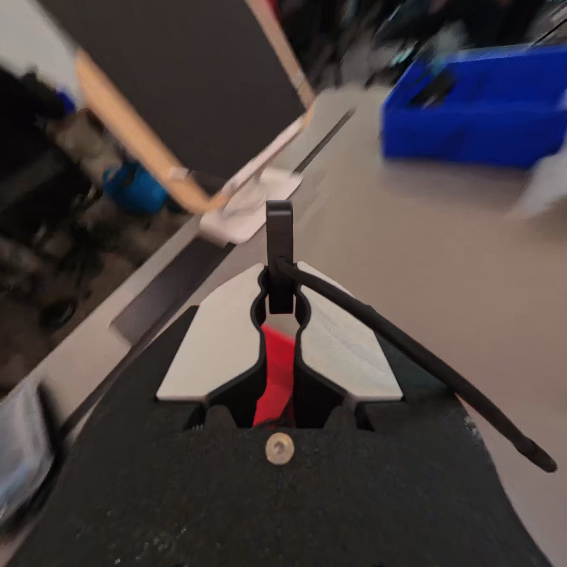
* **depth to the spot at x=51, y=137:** 1.20 m
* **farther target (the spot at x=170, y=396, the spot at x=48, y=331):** The spot at x=48, y=331
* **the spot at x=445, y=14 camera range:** 1.50 m
